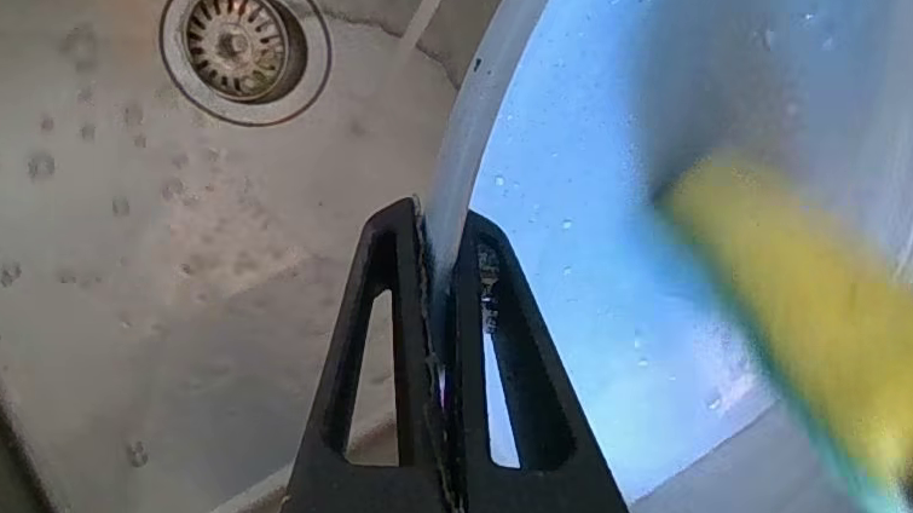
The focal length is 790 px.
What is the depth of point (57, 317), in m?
0.457
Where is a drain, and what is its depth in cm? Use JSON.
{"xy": [244, 38], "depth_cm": 52.0}
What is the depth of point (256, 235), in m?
0.506
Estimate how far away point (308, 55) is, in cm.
53.6
